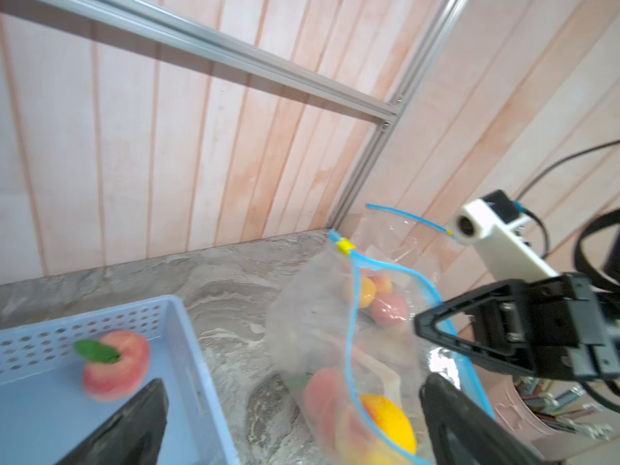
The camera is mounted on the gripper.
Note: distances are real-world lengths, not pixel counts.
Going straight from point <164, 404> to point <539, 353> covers 0.238 m.
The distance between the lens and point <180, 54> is 0.344 m.
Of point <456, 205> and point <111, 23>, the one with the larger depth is point <456, 205>.
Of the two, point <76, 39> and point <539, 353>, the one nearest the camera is point <539, 353>.
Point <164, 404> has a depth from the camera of 0.088 m.
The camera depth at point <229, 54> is 0.357 m.
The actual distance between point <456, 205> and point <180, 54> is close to 0.619 m.
